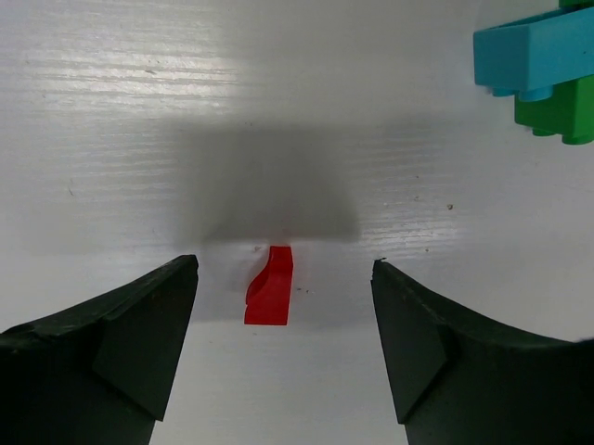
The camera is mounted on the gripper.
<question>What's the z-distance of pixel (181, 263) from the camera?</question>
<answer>I'd say 13.4 centimeters.</answer>
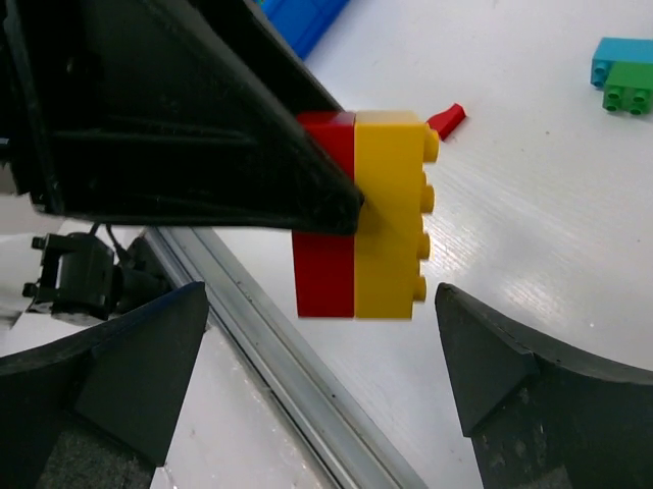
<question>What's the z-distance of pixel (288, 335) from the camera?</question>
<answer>I'd say 40.3 centimeters.</answer>
